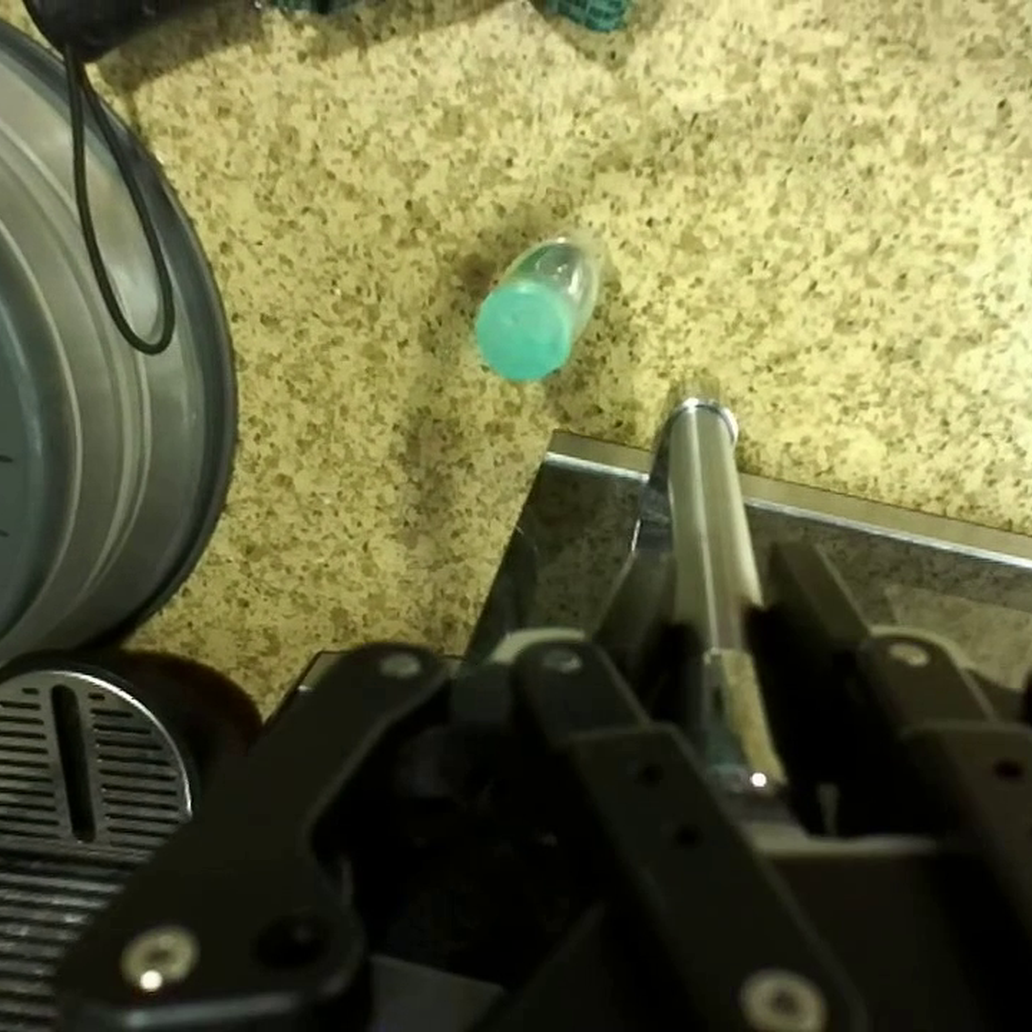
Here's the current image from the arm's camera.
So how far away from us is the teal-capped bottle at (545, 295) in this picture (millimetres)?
250 mm

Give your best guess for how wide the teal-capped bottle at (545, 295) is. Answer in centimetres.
2.3 cm

